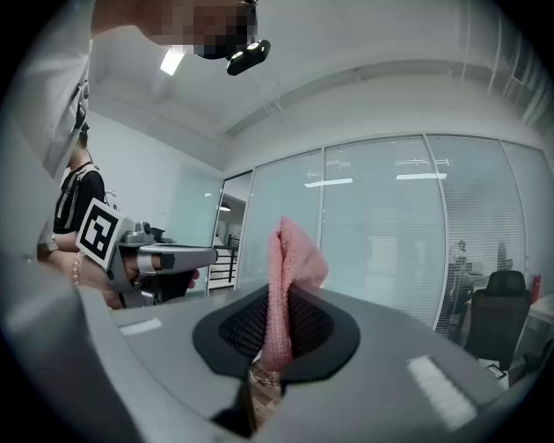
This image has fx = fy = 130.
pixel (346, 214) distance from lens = 1.1 m.
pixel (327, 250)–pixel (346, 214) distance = 0.4 m.
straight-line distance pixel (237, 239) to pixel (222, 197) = 0.9 m.
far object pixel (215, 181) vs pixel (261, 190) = Pixel (215, 181).
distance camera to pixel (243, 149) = 2.4 m.
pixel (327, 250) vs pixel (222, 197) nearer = Pixel (327, 250).
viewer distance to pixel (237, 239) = 2.4 m.
